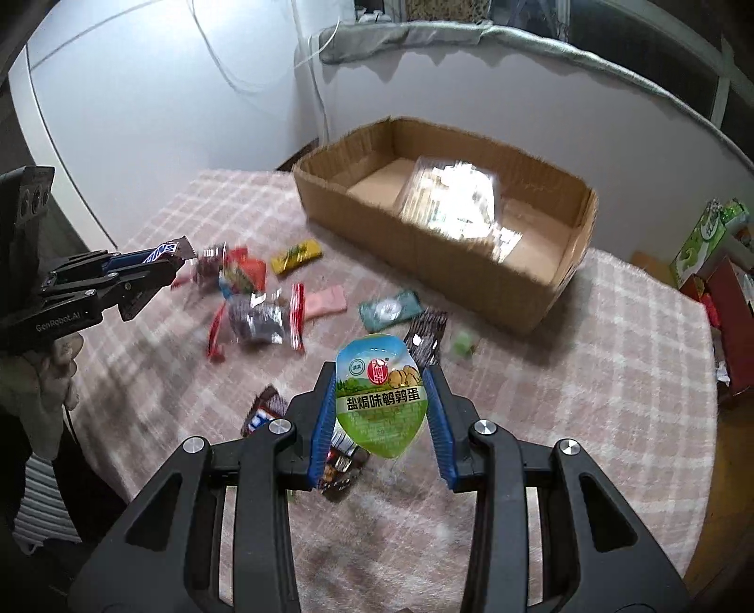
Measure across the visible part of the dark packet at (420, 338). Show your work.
Real size ≈ 2.4 cm
Edge pixels: (406, 335), (440, 342)
Apparent size = √((440 − 406)² + (342 − 335)²) = 35 px
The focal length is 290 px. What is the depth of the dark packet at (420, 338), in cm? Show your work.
Depth = focal length × real size ÷ apparent size = 290 × 2.4 ÷ 35 = 19.9 cm
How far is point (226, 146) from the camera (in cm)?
49.4
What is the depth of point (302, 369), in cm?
20.1
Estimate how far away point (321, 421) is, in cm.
8.1
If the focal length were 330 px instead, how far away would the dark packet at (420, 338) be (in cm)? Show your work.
Depth = focal length × real size ÷ apparent size = 330 × 2.4 ÷ 35 = 22.6 cm
